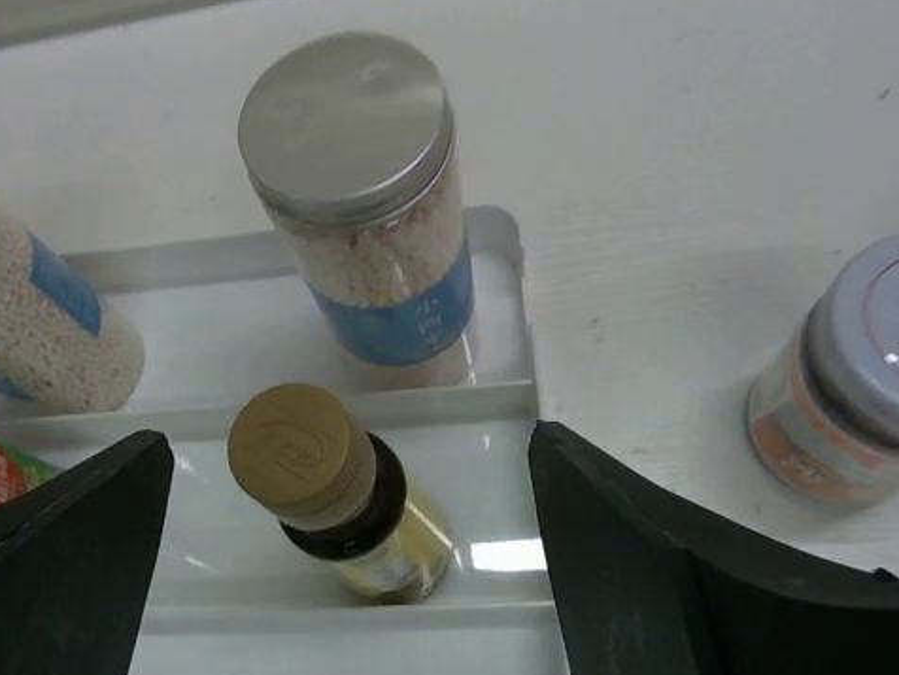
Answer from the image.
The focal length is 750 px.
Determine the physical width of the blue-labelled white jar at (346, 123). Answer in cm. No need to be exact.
Around 5 centimetres

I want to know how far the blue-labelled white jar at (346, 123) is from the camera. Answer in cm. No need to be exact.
Around 20 centimetres

